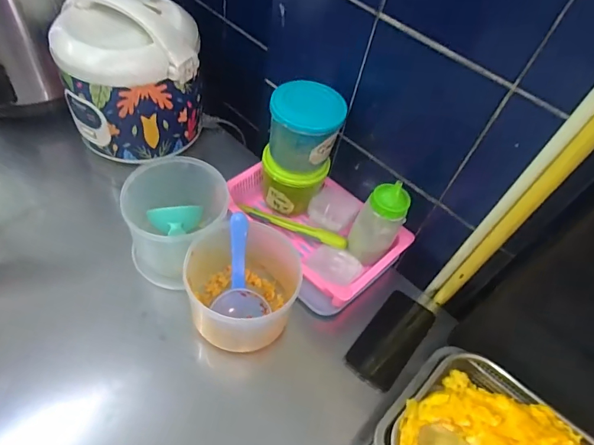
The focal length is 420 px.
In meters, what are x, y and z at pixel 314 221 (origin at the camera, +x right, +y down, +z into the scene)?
(0.027, 0.002, 0.789)

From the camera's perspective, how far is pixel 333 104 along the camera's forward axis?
692mm

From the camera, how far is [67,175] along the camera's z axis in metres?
1.009

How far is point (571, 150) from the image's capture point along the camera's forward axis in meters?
0.513

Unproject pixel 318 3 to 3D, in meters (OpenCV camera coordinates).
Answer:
(0.030, -0.371, 0.788)

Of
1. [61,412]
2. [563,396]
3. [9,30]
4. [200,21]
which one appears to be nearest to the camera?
[61,412]

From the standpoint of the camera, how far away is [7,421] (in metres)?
0.512

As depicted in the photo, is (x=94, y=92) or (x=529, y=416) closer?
(x=529, y=416)

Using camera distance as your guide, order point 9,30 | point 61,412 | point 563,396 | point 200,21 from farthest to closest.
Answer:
point 200,21, point 9,30, point 563,396, point 61,412

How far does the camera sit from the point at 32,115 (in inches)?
35.88

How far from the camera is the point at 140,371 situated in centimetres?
59.0

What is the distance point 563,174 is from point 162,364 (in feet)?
1.882

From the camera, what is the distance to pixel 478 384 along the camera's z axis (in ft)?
2.008

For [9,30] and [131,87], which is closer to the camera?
[131,87]

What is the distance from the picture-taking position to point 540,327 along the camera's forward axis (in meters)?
0.689

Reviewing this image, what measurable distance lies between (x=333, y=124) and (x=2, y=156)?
730mm

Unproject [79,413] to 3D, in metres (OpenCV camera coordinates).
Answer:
(-0.308, 0.270, 0.538)

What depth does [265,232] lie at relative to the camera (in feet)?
2.173

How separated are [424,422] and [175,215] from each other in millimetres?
497

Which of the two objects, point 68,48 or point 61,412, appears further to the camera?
point 68,48

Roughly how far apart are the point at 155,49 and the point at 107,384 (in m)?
0.540

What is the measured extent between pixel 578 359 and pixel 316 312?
40.1 centimetres

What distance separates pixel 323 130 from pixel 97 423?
551 millimetres
